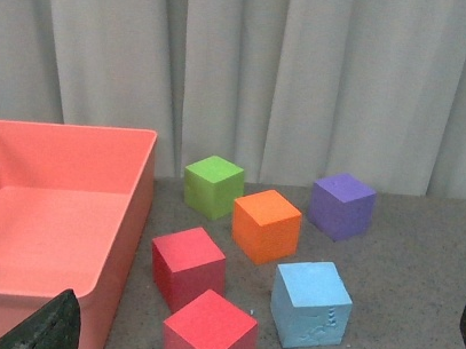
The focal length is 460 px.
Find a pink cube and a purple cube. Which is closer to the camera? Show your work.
Pink cube: pixel (211, 336), depth: about 38.2 cm
Purple cube: pixel (341, 205), depth: about 58.1 cm
Depths: 38.2 < 58.1
Closer to the camera: pink cube
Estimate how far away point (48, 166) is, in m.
0.650
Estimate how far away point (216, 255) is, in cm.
47.2
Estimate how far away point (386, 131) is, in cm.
67.2
